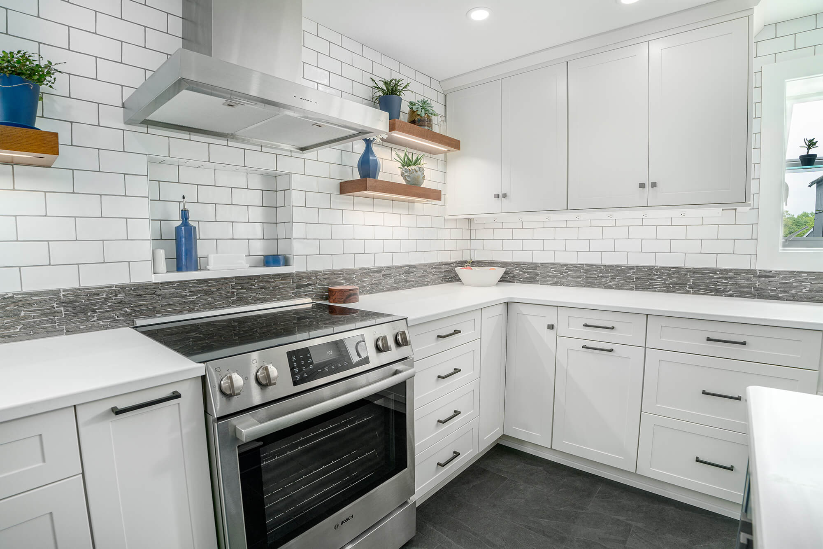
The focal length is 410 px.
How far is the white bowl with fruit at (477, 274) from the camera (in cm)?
310.2
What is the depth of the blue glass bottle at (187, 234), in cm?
186.6
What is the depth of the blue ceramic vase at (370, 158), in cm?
244.7
